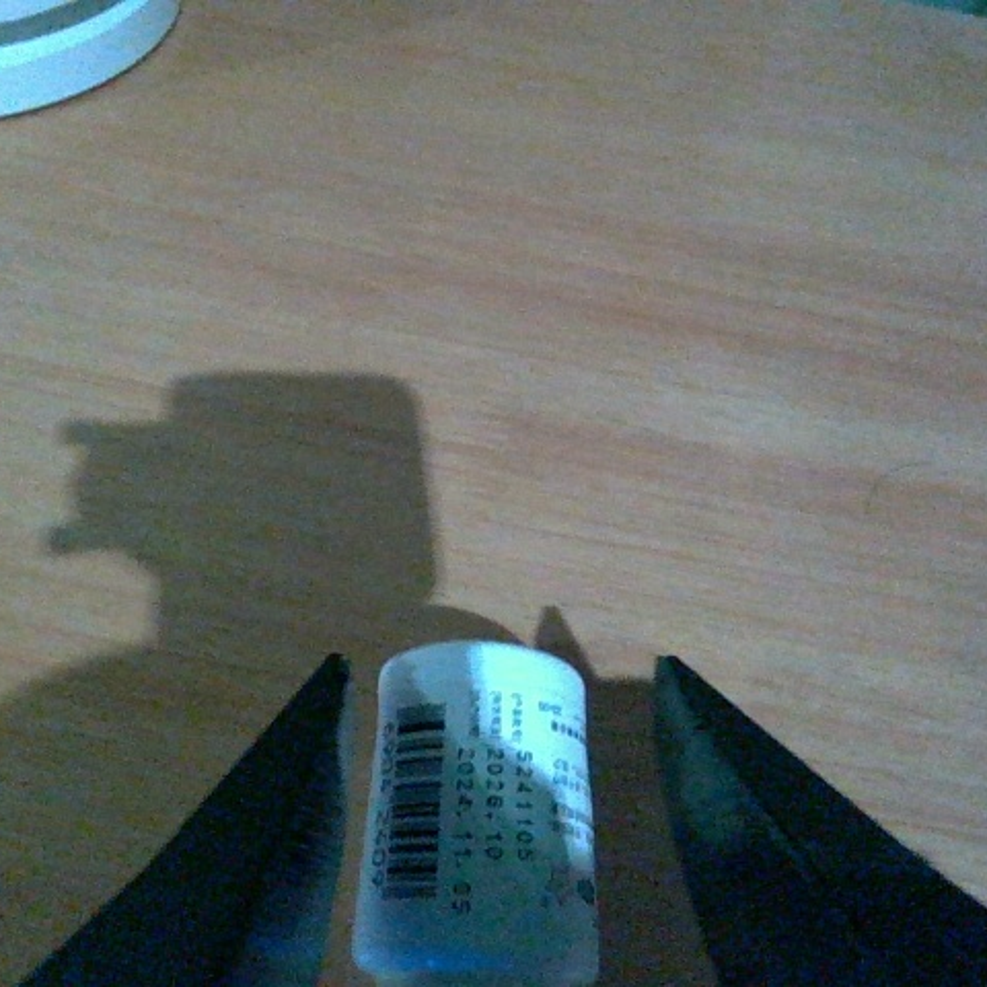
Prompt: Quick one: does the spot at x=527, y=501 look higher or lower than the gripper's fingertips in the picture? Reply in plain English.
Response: The spot at x=527, y=501 is higher in the picture.

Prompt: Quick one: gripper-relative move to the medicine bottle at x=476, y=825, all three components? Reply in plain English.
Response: 0.1 inches to the left, 0.3 inches down and 0.6 inches back, gripper frame.

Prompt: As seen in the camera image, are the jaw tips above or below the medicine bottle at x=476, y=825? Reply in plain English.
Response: In the camera image, the jaw tips are above the medicine bottle at x=476, y=825.

